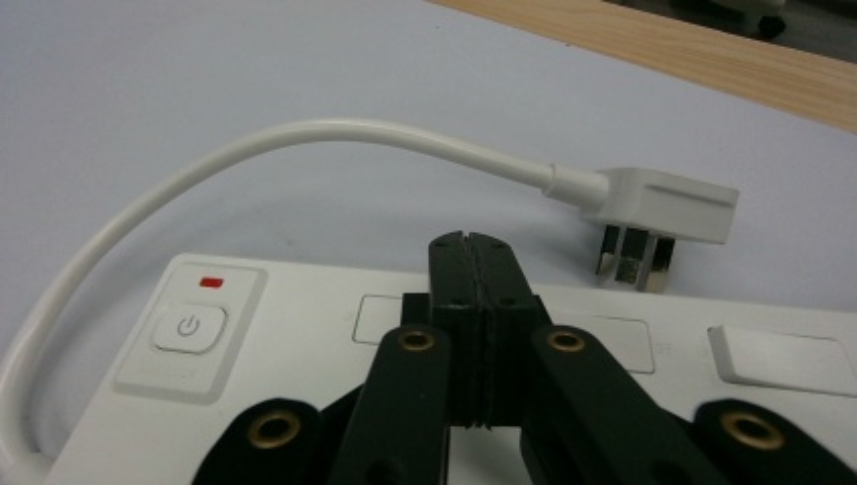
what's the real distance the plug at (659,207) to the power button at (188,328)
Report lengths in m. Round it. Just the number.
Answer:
0.13
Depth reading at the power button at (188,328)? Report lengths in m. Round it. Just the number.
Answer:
0.12
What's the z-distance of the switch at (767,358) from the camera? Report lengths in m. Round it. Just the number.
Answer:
0.10
